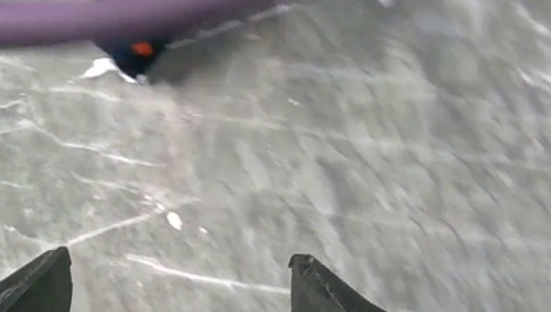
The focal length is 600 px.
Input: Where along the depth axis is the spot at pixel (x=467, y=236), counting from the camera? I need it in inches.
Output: ~10.7in.
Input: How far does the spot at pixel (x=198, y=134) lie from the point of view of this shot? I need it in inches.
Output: ~11.6in.
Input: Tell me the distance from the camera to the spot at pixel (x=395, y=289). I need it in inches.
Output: ~10.8in.
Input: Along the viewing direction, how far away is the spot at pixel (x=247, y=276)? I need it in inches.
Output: ~11.3in.
